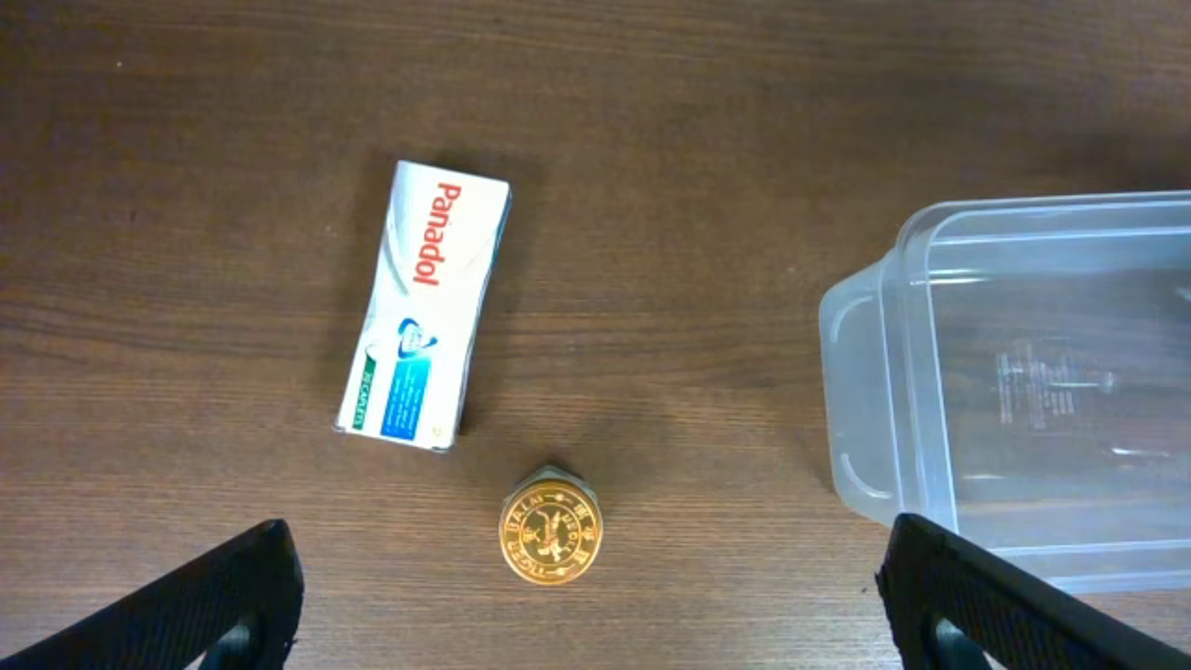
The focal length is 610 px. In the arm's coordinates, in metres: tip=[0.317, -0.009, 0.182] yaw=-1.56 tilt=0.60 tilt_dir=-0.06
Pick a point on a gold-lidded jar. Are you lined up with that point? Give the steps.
Gold-lidded jar: at (551, 522)
Going straight down, the gripper lands at: (573, 466)
Offset right in the picture: about -0.009 m
Offset up in the picture: about -0.018 m
Picture right, in the arm's axes = (cos(yaw), sin(yaw)) = (cos(-1.56), sin(-1.56)) = (0.011, -1.000)
Picture up, in the arm's axes = (-sin(yaw), cos(yaw)) = (1.000, 0.011)
Move = offset right * picture right + offset up * picture up = -0.009 * (0.011, -1.000) + (-0.018) * (1.000, 0.011) = (-0.018, 0.009) m
Target = tip + move = (0.317, -0.009) + (-0.018, 0.009) = (0.299, 0.000) m
Distance to move = sqrt((-0.018)^2 + 0.009^2) = 0.02012 m
Lined up (within 0.02 m)? 0.02012 >= 0.02, so no
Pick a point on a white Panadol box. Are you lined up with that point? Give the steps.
White Panadol box: at (449, 205)
Going straight down, the gripper lands at: (573, 466)
Offset right in the picture: about -0.058 m
Offset up in the picture: about 0.114 m
Picture right, in the arm's axes = (cos(yaw), sin(yaw)) = (cos(-1.56), sin(-1.56)) = (0.011, -1.000)
Picture up, in the arm's axes = (-sin(yaw), cos(yaw)) = (1.000, 0.011)
Move = offset right * picture right + offset up * picture up = -0.058 * (0.011, -1.000) + 0.114 * (1.000, 0.011) = (0.113, 0.059) m
Target = tip + move = (0.317, -0.009) + (0.113, 0.059) = (0.430, 0.050) m
Distance to move = sqrt(0.113^2 + 0.059^2) = 0.127 m
Lined up (within 0.02 m)? 0.127 >= 0.02, so no
